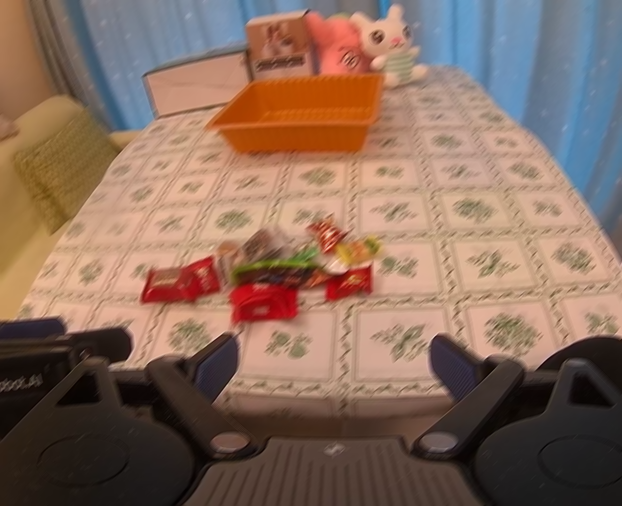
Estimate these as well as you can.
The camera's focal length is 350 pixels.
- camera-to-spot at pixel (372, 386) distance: 0.270 meters
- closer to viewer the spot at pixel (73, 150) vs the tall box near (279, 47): the tall box near (279, 47)
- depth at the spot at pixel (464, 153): 0.492 meters
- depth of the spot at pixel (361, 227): 0.406 meters
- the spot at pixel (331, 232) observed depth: 0.386 meters
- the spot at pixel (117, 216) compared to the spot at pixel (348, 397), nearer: the spot at pixel (348, 397)
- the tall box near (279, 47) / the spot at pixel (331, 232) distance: 0.539 meters
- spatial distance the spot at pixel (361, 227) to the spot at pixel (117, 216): 0.392 meters
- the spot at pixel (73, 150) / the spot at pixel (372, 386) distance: 1.420 meters
